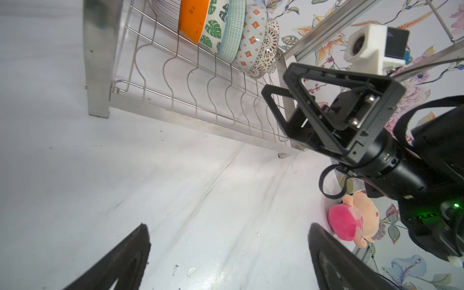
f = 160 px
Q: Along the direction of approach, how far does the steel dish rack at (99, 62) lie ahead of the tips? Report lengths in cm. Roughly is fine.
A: 9 centimetres
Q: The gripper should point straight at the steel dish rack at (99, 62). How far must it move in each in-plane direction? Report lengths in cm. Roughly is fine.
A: left: 11 centimetres and up: 8 centimetres
